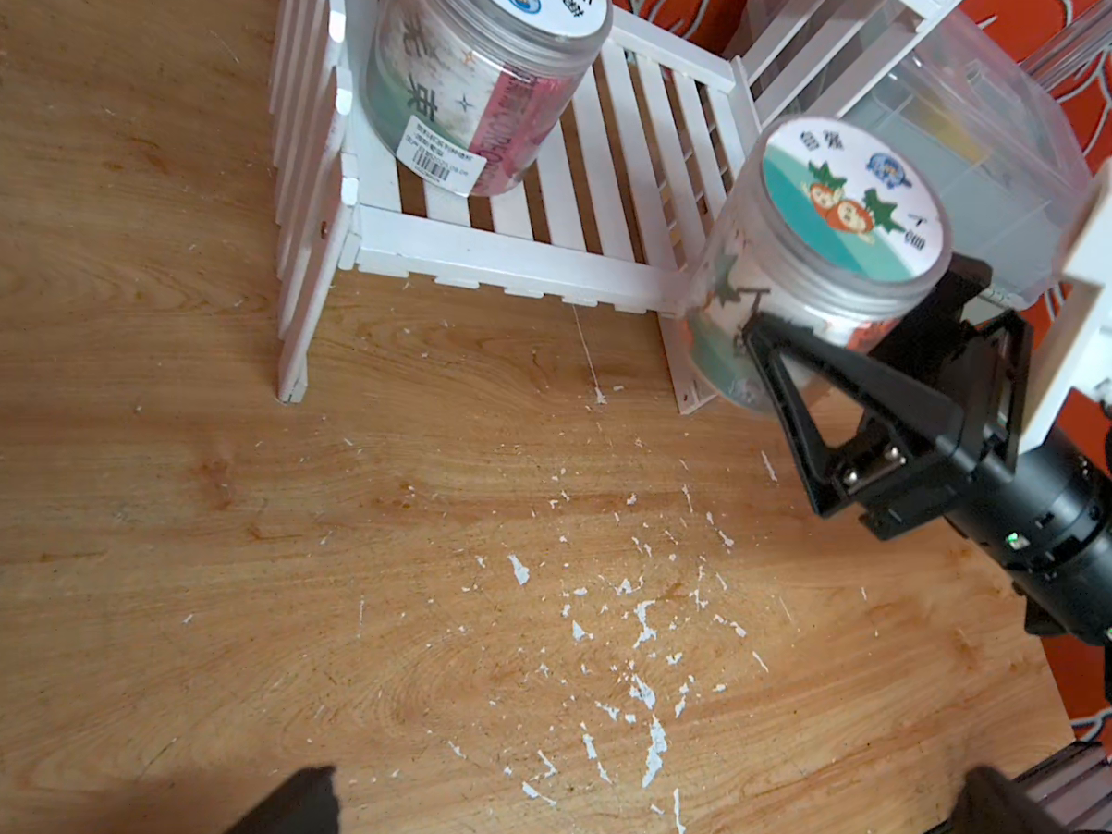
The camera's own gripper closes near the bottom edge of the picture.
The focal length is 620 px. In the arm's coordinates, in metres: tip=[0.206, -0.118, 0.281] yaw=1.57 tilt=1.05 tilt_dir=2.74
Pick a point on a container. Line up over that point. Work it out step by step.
Container: at (496, 1)
Where the gripper would land: (319, 778)
Offset right in the picture ~ -0.027 m, after correcting for the viewing angle (in raw pixels, the point is right of the landing spot)
Offset up in the picture ~ 0.234 m
Picture right, in the arm's axes = (cos(yaw), sin(yaw)) = (cos(1.57), sin(1.57)) = (0.001, 1.000)
Picture up, in the arm's axes = (-sin(yaw), cos(yaw)) = (-1.000, 0.001)
Move = offset right * picture right + offset up * picture up = -0.027 * (0.001, 1.000) + 0.234 * (-1.000, 0.001) = (-0.234, -0.027) m
Goal = tip + move = (0.206, -0.118) + (-0.234, -0.027) = (-0.028, -0.145) m
Distance to move = sqrt((-0.234)**2 + (-0.027)**2) = 0.236 m
Lined up before the move (within 0.02 m)? 0.236 >= 0.02, so no
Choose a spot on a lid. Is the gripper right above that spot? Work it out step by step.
Lid: at (854, 201)
Where the gripper would land: (319, 778)
Offset right in the picture ~ 0.119 m
Offset up in the picture ~ 0.201 m
Picture right, in the arm's axes = (cos(yaw), sin(yaw)) = (cos(1.57), sin(1.57)) = (0.001, 1.000)
Picture up, in the arm's axes = (-sin(yaw), cos(yaw)) = (-1.000, 0.001)
Move = offset right * picture right + offset up * picture up = 0.119 * (0.001, 1.000) + 0.201 * (-1.000, 0.001) = (-0.201, 0.119) m
Goal = tip + move = (0.206, -0.118) + (-0.201, 0.119) = (0.005, 0.001) m
Distance to move = sqrt((-0.201)**2 + 0.119**2) = 0.234 m
Lined up (within 0.02 m)? 0.234 >= 0.02, so no
